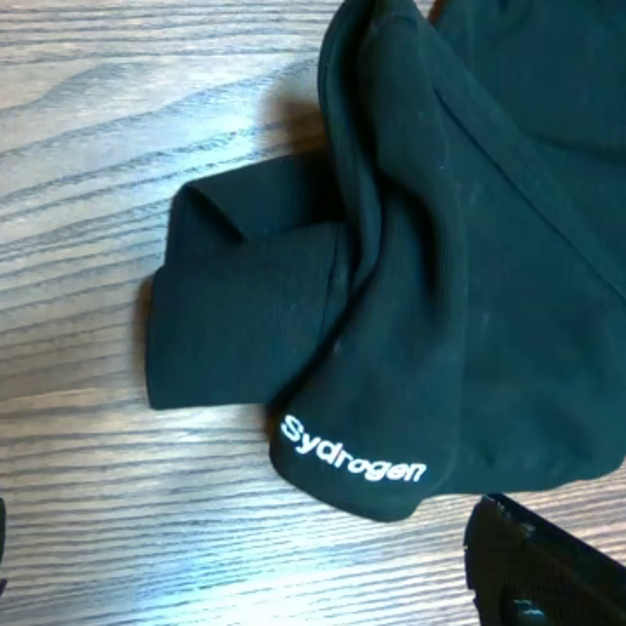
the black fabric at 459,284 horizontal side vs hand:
right
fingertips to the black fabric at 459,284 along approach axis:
3 inches
